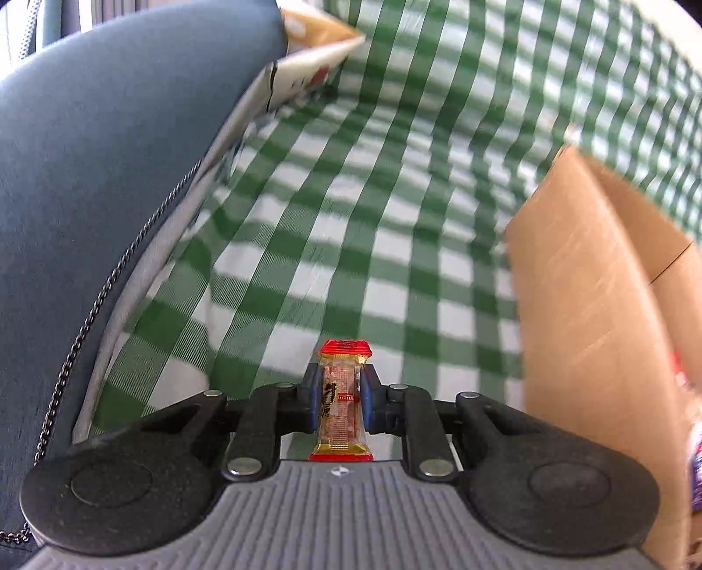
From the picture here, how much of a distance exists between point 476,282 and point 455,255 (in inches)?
1.27

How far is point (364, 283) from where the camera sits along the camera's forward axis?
0.823 ft

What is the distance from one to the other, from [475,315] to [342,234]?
13.2 centimetres

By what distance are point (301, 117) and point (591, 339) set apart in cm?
38.2

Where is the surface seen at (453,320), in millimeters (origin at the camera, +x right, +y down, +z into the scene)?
(89, 22, 250)

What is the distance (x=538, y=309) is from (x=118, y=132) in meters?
0.323

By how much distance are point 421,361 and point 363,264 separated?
90mm

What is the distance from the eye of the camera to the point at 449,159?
0.391m

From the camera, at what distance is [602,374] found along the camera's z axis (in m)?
0.147

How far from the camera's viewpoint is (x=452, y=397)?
0.210 meters

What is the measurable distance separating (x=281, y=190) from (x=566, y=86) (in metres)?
0.473

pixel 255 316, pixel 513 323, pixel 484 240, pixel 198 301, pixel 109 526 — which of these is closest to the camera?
pixel 109 526

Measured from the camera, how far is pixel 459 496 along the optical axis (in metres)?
0.051

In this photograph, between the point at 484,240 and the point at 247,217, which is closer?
the point at 247,217

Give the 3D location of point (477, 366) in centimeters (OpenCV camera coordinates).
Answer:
(10.3, 5.6, 22.9)

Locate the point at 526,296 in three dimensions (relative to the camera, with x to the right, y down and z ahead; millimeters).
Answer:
(165, 3, 260)

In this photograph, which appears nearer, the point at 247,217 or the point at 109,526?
the point at 109,526

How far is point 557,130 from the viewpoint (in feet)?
1.260

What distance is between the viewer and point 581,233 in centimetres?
19.5

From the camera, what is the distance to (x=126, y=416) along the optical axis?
0.138 m

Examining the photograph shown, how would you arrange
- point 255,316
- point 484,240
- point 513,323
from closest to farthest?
1. point 255,316
2. point 513,323
3. point 484,240

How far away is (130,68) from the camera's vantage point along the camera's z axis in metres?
0.136

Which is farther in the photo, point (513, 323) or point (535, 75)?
point (535, 75)
